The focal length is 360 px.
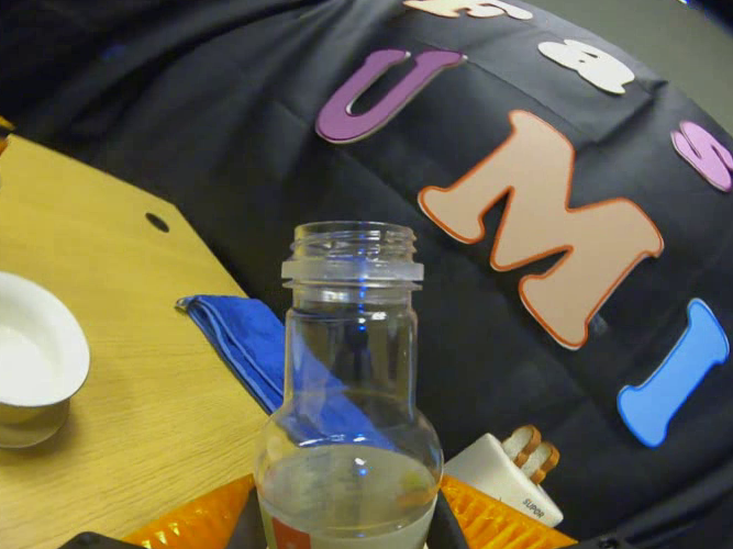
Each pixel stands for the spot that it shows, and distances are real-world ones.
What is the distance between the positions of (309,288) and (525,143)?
62.4cm

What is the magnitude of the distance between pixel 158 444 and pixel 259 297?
466 millimetres

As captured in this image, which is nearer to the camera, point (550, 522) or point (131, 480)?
point (131, 480)

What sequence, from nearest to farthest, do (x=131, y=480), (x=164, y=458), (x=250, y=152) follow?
(x=131, y=480)
(x=164, y=458)
(x=250, y=152)

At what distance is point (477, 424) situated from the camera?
0.487 meters

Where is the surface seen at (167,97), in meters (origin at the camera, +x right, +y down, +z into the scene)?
(-0.524, -0.583, 0.735)

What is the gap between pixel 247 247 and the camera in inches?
26.03

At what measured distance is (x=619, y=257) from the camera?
0.482 m

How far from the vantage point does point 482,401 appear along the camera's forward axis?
492 millimetres

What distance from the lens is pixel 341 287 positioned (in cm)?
9.1

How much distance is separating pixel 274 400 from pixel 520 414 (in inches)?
14.85

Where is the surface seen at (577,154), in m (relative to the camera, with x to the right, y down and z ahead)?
(0.389, -0.271, 0.536)

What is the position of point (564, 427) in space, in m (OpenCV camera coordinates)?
(0.324, 0.263, 0.448)

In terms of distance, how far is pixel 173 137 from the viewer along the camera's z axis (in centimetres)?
74.1

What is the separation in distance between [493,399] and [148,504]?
49.0 cm

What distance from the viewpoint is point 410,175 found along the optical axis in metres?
0.597

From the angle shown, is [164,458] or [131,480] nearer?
[131,480]

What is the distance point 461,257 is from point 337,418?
488 mm

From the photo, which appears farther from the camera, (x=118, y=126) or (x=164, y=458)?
(x=118, y=126)

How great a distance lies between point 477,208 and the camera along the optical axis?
0.552 meters

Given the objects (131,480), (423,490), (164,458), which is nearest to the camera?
(423,490)

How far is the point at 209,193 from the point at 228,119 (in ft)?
0.730

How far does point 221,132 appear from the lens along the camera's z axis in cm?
71.5
